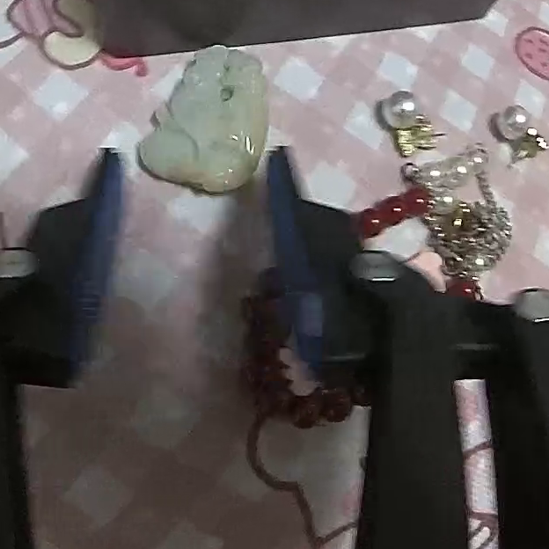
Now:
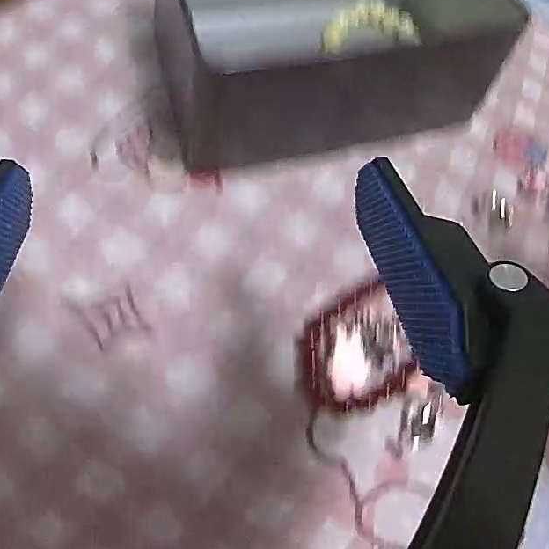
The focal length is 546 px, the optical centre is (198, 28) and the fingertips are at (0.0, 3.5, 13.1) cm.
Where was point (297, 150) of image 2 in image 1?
[255, 35]
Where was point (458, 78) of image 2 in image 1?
out of view
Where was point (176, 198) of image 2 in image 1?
[79, 82]
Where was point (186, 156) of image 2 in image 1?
[100, 29]
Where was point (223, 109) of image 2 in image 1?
out of view
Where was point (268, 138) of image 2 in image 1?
[212, 8]
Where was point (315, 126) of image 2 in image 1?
out of view
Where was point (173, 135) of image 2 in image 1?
[87, 3]
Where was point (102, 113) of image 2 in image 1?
out of view
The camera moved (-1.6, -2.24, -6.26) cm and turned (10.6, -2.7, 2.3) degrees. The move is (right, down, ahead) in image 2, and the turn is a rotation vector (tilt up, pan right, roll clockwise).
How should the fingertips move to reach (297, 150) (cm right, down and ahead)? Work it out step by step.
Same point in image 1: (255, 35)
Lens distortion: too large to triangulate
Depth ≈ 21.3 cm
Right of the camera ≈ 4.0 cm
Down from the camera ≈ 4.9 cm
From the fingertips = (right, down, depth) - fingertips = (4.0, 4.9, 21.3) - (0.0, 3.5, 13.1) = (4.0, 1.4, 8.2) cm
Between the fingers? no
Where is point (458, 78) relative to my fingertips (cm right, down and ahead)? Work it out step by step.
Same point in image 1: out of view, so can't triangulate
Depth ≈ 20.5 cm
Right of the camera ≈ 10.7 cm
Down from the camera ≈ 2.1 cm
From the fingertips = (right, down, depth) - fingertips = (10.7, 2.1, 20.5) - (0.0, 3.5, 13.1) = (10.7, -1.4, 7.4) cm
Between the fingers? no
